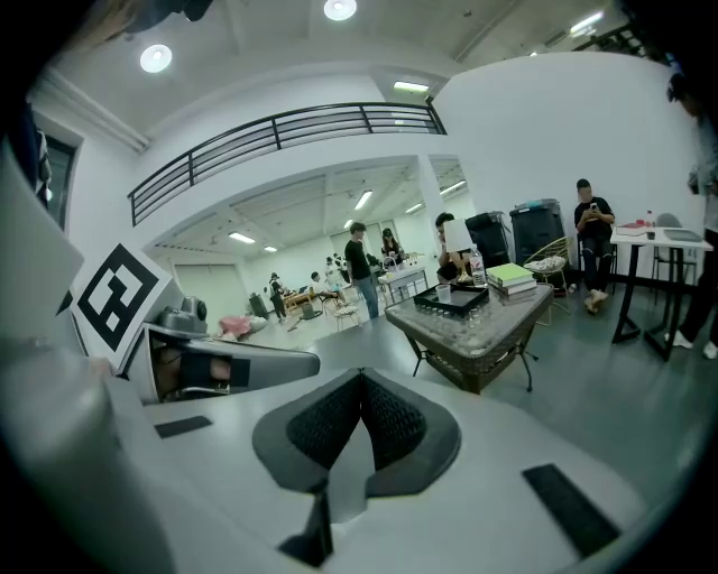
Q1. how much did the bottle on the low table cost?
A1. can't tell from a photo

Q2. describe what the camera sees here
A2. A fisheye view past a dark gripper into a big white room with a railed upper level, a low table holding a tray, books and a bottle, and several people sitting or standing around.

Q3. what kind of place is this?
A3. a large indoor room with white walls

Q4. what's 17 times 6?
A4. 102

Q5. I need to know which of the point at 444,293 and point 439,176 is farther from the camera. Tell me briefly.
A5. Point 439,176 lies farther out.

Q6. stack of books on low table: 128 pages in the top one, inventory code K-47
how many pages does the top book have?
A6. 128 pages

